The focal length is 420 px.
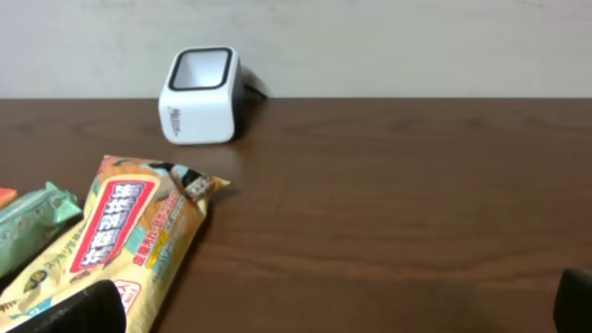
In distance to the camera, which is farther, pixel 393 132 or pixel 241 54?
pixel 241 54

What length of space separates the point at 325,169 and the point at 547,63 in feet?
1.11

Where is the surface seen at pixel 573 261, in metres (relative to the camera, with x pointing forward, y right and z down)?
(0.306, 0.212, 0.073)

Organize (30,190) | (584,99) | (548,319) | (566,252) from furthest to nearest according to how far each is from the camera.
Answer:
(584,99) > (30,190) > (566,252) > (548,319)

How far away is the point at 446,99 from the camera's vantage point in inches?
22.66

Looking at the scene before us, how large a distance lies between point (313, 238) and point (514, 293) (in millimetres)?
161

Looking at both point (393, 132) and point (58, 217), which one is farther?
point (393, 132)

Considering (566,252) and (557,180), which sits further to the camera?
(557,180)

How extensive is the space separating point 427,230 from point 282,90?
1.143ft

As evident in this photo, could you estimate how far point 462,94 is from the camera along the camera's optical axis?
22.72 inches

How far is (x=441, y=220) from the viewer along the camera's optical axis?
365 mm

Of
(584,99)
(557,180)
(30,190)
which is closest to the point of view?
(557,180)

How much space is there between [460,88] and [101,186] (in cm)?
46.0

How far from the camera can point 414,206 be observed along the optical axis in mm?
383

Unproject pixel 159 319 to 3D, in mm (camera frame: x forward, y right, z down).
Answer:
(309, -95, 108)

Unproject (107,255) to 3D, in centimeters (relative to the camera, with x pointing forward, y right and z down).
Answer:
(31.3, -13.3, 6.3)

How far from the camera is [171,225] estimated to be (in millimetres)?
338

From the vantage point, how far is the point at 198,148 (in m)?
0.52

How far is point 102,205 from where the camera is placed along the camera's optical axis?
0.35m

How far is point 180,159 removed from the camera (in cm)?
50.1

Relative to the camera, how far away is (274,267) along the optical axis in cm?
34.0

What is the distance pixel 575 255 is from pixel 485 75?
12.41 inches

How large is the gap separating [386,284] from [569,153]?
0.28m
